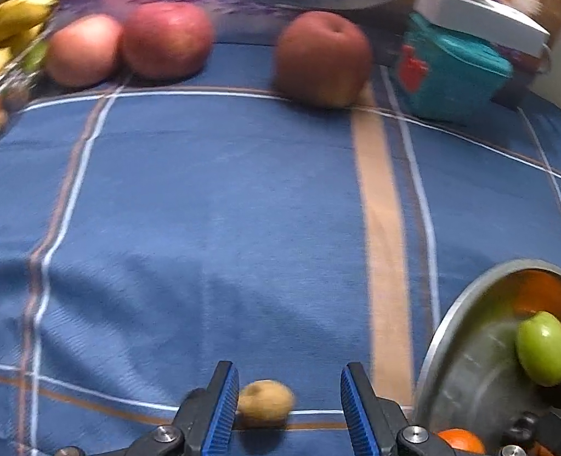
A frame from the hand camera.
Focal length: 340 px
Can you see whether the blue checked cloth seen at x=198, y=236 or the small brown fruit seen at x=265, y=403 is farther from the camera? The blue checked cloth.
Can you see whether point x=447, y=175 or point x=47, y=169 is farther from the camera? Point x=447, y=175.
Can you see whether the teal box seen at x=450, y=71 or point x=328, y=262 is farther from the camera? The teal box seen at x=450, y=71.
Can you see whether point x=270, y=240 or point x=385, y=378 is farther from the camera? Point x=270, y=240.
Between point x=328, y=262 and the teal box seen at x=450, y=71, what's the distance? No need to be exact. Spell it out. One hundred ninety millimetres.
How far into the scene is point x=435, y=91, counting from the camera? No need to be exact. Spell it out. Two hundred fifty-two millimetres.
